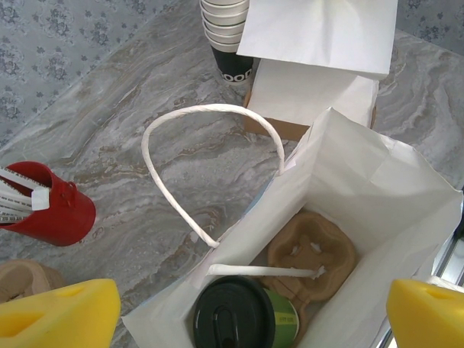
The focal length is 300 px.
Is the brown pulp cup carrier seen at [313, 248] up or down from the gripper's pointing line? For pointing at the brown pulp cup carrier seen at [313, 248], the required vertical shift in the gripper's own frame is down.
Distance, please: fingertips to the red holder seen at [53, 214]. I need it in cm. About 40.5 cm.
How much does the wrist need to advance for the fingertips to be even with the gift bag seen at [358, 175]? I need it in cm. I'd say 18.2 cm.
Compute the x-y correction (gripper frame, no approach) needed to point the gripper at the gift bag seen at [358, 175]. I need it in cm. To line the gripper up with the gift bag seen at [358, 175] in its own frame, it should move 9.8 cm to the right and 4.0 cm down.
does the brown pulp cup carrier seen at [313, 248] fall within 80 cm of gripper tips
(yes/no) Yes.
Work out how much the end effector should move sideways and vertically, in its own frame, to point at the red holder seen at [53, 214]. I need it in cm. In the gripper frame, pointing the fingers straight at the red holder seen at [53, 214] calls for a shift of 26.7 cm to the left and 13.8 cm down.
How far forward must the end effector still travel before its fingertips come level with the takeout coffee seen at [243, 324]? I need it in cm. Estimated 12.0 cm.
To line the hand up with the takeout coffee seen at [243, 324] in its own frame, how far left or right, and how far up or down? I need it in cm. To center the takeout coffee seen at [243, 324] on the tool axis, the gripper moves 0.7 cm to the left and 16.1 cm down.
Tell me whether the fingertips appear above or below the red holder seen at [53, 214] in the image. In the image, the fingertips are below the red holder seen at [53, 214].
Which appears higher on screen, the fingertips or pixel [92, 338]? The fingertips are higher in the shot.
